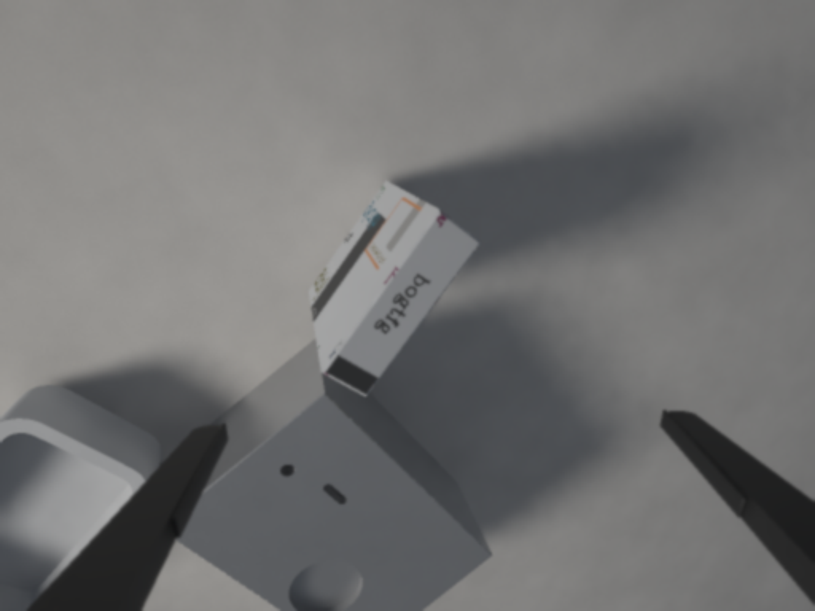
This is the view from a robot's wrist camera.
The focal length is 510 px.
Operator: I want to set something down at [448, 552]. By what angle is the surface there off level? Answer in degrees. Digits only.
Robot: 0
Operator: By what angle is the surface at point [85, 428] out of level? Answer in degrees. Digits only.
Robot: 90
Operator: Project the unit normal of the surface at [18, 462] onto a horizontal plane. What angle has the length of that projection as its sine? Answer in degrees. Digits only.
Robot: 0
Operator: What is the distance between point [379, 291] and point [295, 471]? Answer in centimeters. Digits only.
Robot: 9
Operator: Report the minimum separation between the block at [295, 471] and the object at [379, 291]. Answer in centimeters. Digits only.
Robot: 2
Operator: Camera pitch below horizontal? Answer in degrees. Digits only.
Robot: 67
